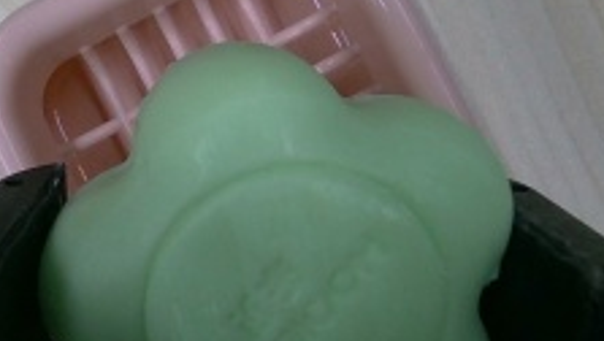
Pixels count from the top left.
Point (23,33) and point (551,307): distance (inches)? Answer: 4 inches
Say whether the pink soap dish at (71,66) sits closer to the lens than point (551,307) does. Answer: No
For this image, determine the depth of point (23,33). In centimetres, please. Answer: 10 centimetres
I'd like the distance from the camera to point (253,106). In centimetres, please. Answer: 7 centimetres
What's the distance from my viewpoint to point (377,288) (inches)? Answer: 3 inches
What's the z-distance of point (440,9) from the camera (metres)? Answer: 0.15 metres
